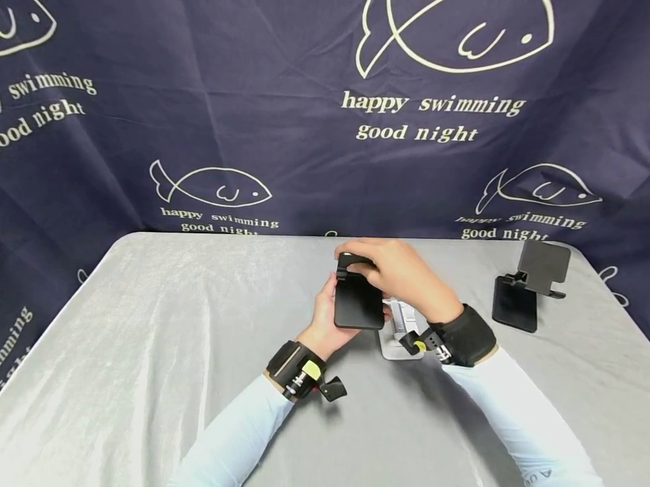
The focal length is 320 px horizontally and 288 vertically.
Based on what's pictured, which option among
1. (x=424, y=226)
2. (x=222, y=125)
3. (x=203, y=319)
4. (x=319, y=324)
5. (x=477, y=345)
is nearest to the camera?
(x=477, y=345)

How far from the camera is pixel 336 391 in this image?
0.382 meters

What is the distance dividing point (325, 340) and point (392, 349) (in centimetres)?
13.2

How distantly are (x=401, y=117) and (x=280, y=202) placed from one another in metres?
0.277

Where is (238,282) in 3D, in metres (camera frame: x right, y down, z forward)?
(-0.169, 0.084, 0.612)

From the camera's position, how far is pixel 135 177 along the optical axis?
0.615 metres

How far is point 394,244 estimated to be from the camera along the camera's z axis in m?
0.381

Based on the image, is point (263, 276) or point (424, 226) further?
point (424, 226)

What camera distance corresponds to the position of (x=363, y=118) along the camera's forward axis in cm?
47.0

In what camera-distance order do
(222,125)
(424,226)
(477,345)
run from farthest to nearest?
1. (424,226)
2. (222,125)
3. (477,345)

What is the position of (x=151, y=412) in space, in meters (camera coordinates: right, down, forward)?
(-0.239, 0.258, 0.434)

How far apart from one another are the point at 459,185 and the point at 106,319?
2.240 ft

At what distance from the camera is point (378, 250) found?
377 mm

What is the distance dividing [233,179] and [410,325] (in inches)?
16.75

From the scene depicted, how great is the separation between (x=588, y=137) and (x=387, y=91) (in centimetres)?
36.9

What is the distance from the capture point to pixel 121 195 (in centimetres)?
65.7

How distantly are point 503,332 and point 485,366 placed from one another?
0.240 metres

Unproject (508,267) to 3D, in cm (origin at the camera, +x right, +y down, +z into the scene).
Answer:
(38.6, 5.6, 66.5)

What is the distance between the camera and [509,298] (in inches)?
22.78

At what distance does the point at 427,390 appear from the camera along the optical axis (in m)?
0.468

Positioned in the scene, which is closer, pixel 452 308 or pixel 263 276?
pixel 452 308

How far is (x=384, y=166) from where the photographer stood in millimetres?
528

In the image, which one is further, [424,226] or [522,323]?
[424,226]
